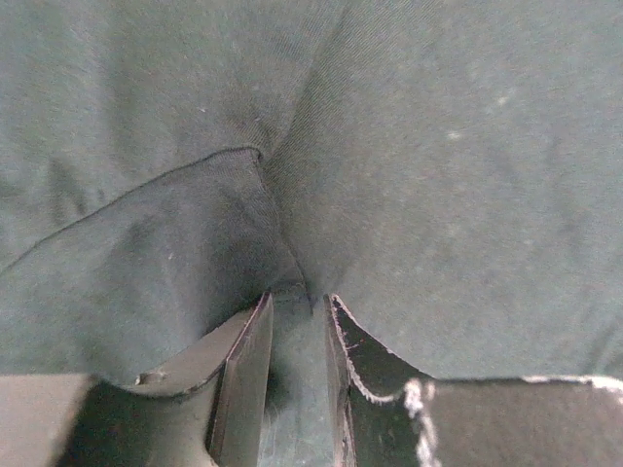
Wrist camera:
Which direction, left or right, aligns the end effector with the fabric at (416, 156)?
Answer: Should be right.
So how far away from us is the fabric at (416, 156) in this picture in m?
Answer: Roughly 0.14 meters from the viewpoint.
